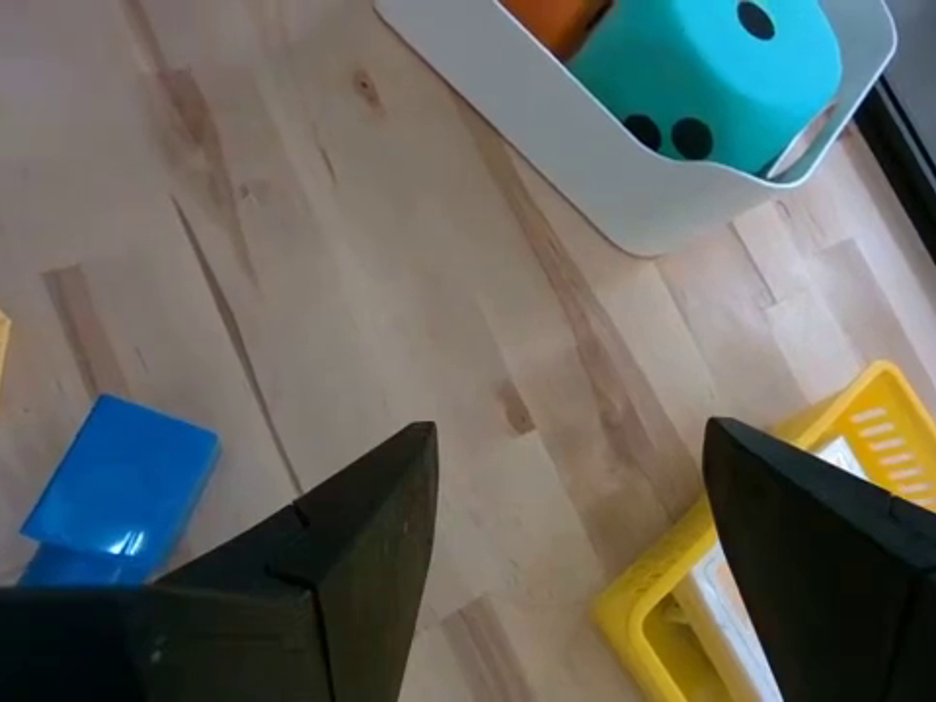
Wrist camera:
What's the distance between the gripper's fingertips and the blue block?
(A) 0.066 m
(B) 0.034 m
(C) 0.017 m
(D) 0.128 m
D
